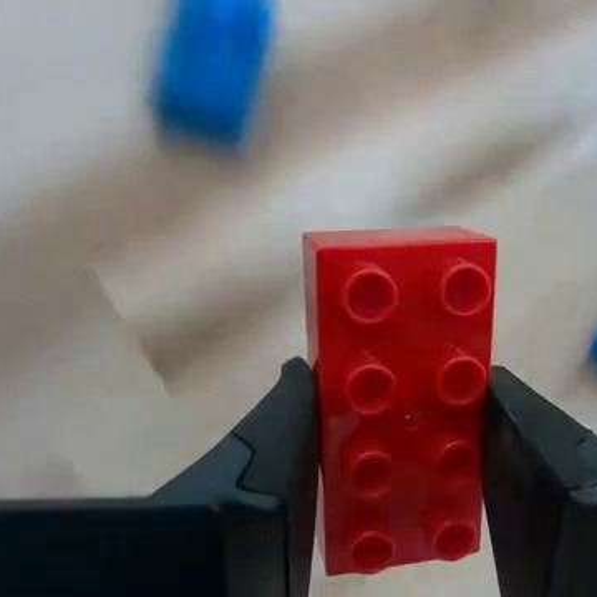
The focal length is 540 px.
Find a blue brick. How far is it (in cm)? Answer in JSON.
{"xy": [211, 65], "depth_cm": 18.2}
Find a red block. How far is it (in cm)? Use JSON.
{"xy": [398, 282], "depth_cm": 8.9}
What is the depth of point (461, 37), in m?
0.236
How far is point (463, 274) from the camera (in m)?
0.089
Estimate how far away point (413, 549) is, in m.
0.099
